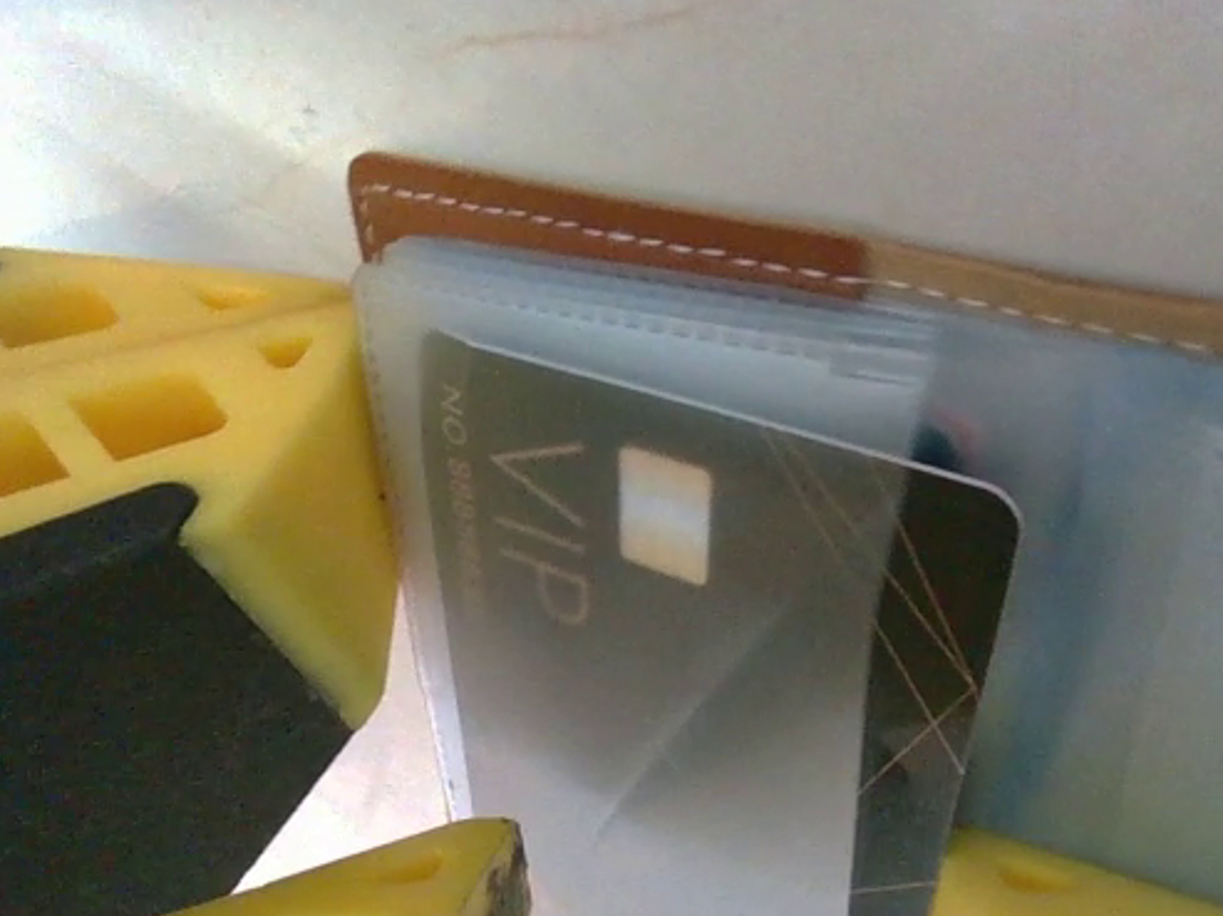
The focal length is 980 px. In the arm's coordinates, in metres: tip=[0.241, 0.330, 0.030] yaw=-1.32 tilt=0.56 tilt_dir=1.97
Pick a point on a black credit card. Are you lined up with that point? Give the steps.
Black credit card: at (685, 666)
Spot straight below the gripper: (732, 847)
Offset right in the image: about -0.005 m
Offset up in the image: about 0.021 m
Image right, in the arm's axes = (cos(yaw), sin(yaw)) = (cos(-1.32), sin(-1.32)) = (0.248, -0.969)
Image up, in the arm's axes = (-sin(yaw), cos(yaw)) = (0.969, 0.248)
Move = offset right * image right + offset up * image up = -0.005 * (0.248, -0.969) + 0.021 * (0.969, 0.248) = (0.019, 0.010) m
Goal = tip + move = (0.241, 0.330) + (0.019, 0.010) = (0.260, 0.340) m
Length of the move = sqrt(0.019^2 + 0.010^2) = 0.021 m
Lined up (within 0.02 m)? 0.021 >= 0.02, so no
